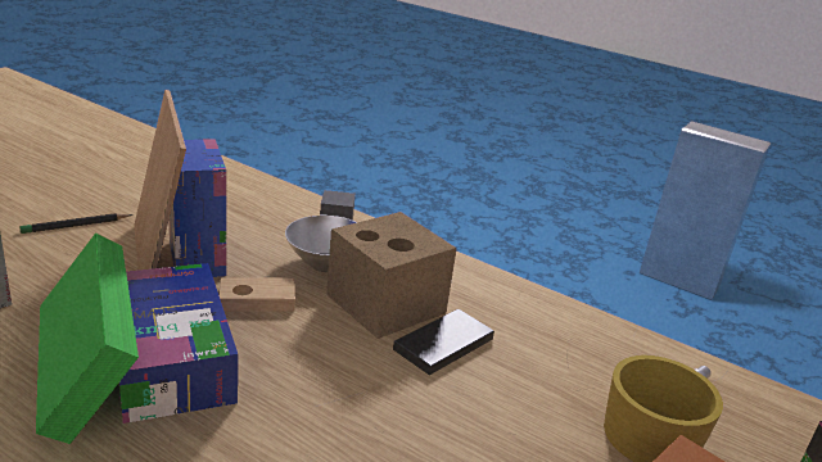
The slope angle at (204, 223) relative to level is 90°.
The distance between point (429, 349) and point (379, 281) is 0.070 meters.
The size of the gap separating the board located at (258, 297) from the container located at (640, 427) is 0.276 meters.
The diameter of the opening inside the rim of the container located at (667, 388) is 0.069 meters.
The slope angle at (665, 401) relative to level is 84°.
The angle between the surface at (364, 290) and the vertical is 0°.
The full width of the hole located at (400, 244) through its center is 0.024 meters.
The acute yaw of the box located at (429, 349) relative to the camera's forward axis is 41°.
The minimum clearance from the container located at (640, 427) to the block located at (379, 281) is 0.168 meters.
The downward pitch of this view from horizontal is 27°.
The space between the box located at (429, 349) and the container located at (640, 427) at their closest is 0.117 meters.
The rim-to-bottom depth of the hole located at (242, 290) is 0.009 meters.
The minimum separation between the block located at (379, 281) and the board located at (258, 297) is 0.030 meters.
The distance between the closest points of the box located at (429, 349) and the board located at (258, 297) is 0.099 meters.
